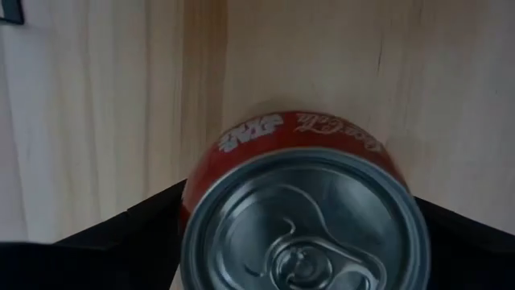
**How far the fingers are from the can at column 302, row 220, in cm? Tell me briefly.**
Measured at the fingertips, my distance to the can at column 302, row 220 is 3.1 centimeters.

